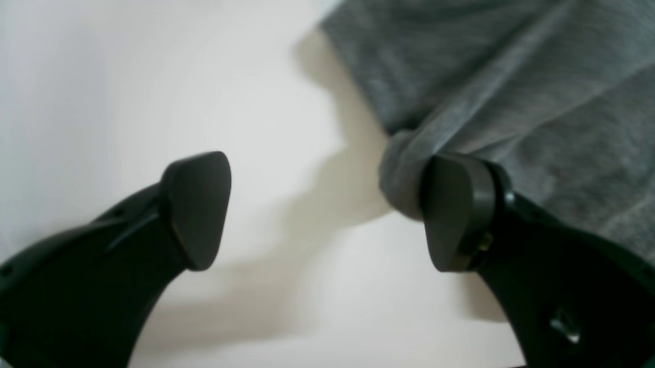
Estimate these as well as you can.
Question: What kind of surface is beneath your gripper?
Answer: It is a plain, smooth, white or off-white surface with soft shadows on it.

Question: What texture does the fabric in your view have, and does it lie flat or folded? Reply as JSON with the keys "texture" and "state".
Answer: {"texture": "fine, slightly mottled weave", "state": "folded"}

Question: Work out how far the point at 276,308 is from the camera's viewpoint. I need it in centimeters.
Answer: 19.1 cm

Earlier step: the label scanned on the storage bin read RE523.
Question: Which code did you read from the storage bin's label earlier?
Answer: The code on the storage bin's label was RE523.

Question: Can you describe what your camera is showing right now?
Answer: Two black gripper fingers reach in from the lower corners over a pale surface, with the right one touching a fold of greyish cloth.

